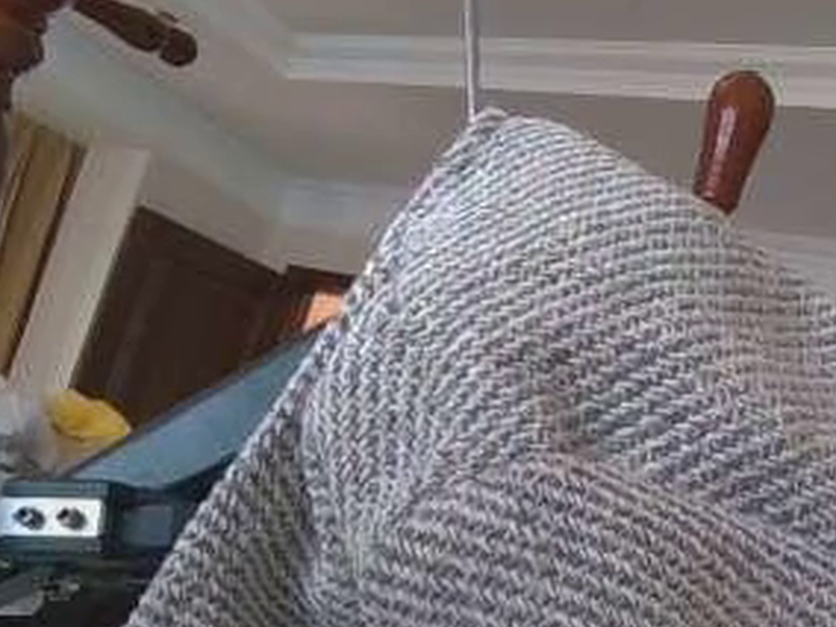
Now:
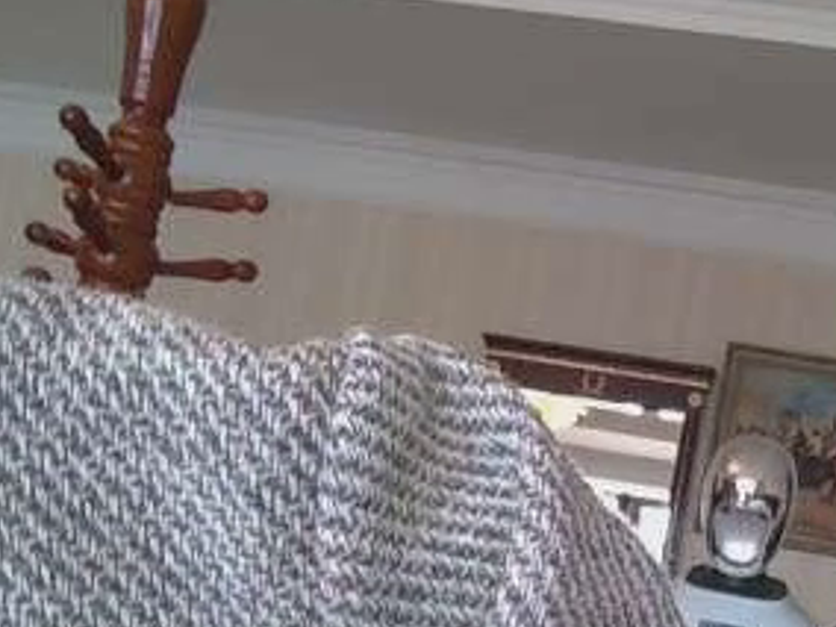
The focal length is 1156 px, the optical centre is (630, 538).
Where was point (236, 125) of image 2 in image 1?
[748, 241]
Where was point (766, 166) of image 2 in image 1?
out of view
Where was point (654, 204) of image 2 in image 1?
out of view
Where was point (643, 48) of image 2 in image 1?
out of view
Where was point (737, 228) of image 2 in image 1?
out of view
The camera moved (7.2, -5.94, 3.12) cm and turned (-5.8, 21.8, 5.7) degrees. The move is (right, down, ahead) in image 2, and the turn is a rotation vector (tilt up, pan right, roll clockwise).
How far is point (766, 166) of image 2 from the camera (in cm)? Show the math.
Same point in image 1: out of view, so can't triangulate
Estimated depth: about 348.2 cm
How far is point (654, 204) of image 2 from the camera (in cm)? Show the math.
Same point in image 1: out of view, so can't triangulate
Estimated depth: about 374.1 cm
